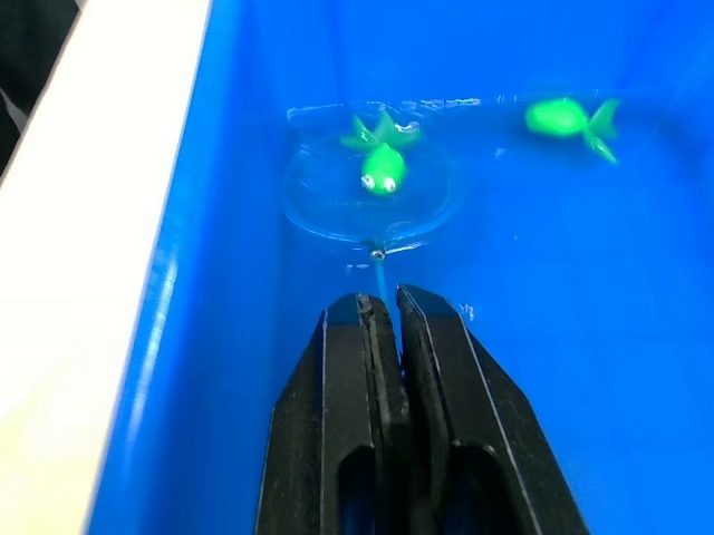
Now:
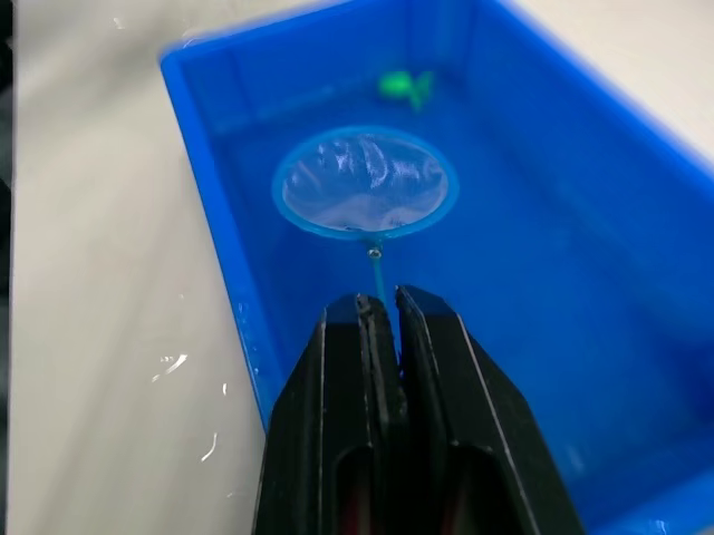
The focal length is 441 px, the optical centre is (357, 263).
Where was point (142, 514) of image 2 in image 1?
out of view
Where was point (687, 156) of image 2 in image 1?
out of view
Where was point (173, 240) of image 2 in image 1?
hidden
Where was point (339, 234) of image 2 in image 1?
moved
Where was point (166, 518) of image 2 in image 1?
out of view
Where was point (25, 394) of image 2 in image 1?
out of view
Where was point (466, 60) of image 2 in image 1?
[692, 113]
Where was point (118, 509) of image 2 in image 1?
out of view
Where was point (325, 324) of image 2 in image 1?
on the gripper
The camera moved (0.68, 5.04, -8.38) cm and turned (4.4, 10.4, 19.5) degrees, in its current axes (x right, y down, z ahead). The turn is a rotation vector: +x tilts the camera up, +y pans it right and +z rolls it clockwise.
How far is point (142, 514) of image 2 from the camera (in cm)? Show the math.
In image 1: out of view, so can't triangulate
Depth: about 20.3 cm
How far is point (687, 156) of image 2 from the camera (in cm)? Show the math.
In image 1: out of view, so can't triangulate
Depth: about 18.2 cm
